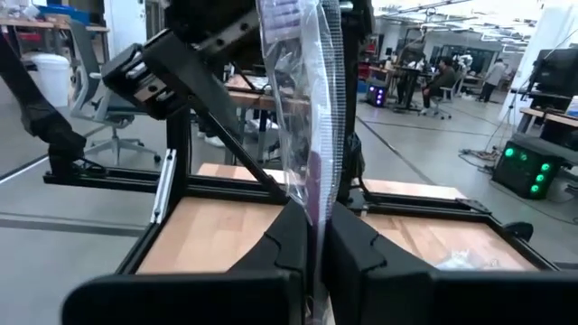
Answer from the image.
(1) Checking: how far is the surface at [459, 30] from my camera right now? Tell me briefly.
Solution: The distance between the lens and the surface at [459, 30] is 530.2 cm.
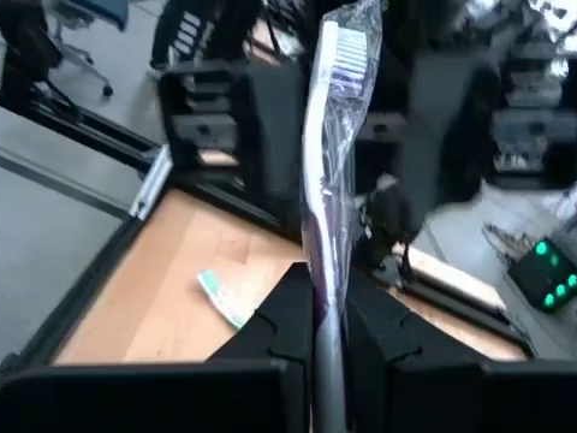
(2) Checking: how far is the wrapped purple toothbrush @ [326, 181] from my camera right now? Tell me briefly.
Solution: The distance between the lens and the wrapped purple toothbrush @ [326, 181] is 10.5 cm.
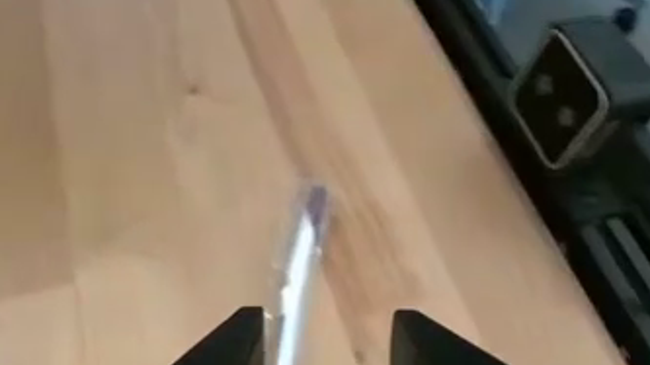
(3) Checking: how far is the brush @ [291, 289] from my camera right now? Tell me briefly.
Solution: The distance between the lens and the brush @ [291, 289] is 24.2 cm.
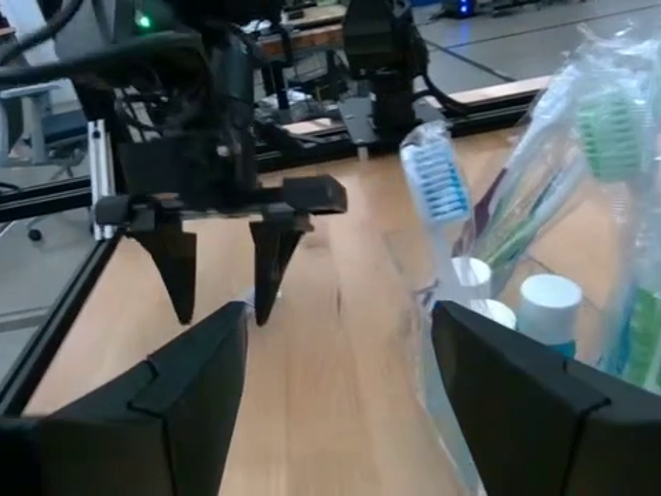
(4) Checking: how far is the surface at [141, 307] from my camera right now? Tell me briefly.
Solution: The distance between the lens and the surface at [141, 307] is 37.6 cm.
